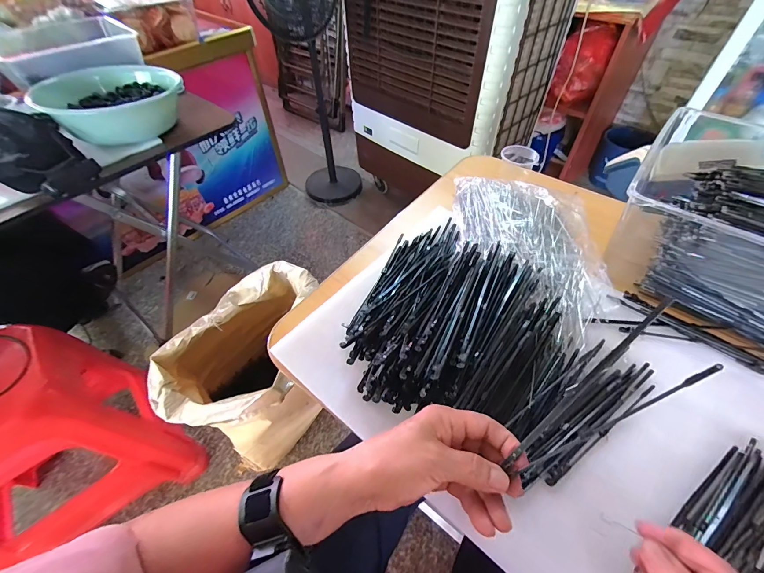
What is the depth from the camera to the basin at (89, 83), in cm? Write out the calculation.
Edge pixels: (23, 101), (178, 101)
Real size parallel to the image plane ≈ 36.9 cm
Size in pixels = 178 − 23 = 155 px
Focal length ≈ 330 px
Depth = focal length × real size / size in pixels = 330 × 36.9 / 155 = 78.6 cm
